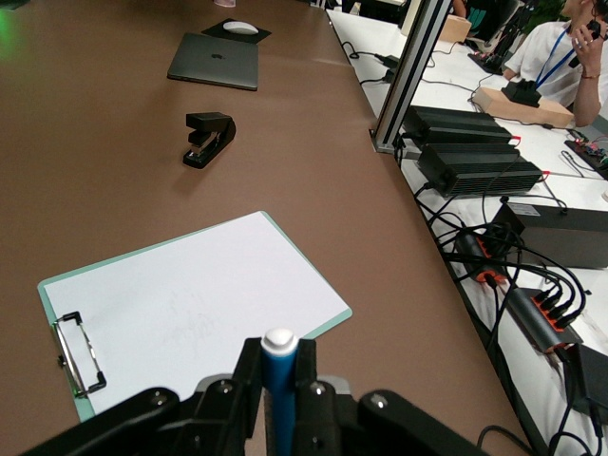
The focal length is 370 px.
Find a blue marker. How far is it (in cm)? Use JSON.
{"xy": [279, 342], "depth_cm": 14.6}
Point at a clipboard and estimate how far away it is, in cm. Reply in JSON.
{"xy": [169, 309], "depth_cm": 42.8}
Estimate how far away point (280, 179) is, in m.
0.661
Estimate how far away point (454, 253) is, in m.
0.592
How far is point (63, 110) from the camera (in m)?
0.679
